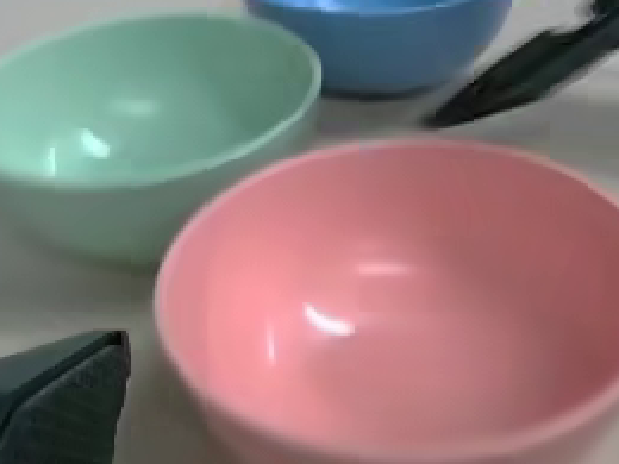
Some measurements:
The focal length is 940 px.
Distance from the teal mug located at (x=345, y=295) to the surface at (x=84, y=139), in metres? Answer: No teal mug in this image.
Depth reading at the surface at (x=282, y=381), in metres? Answer: Roughly 0.274m.
Straight-line distance, the surface at (x=339, y=270) to the surface at (x=301, y=63), in metres? Answer: Roughly 0.101m.
Find a pink bowl and give the pixel. Answer: (x=408, y=312)
